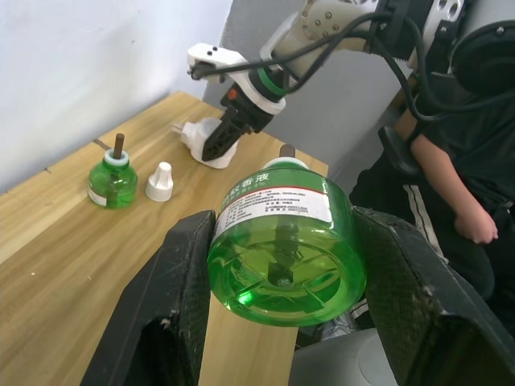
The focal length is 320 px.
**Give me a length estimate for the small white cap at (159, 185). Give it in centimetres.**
4.4

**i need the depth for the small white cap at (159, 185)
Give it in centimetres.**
34.7

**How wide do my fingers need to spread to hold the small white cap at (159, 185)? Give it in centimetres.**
2.6

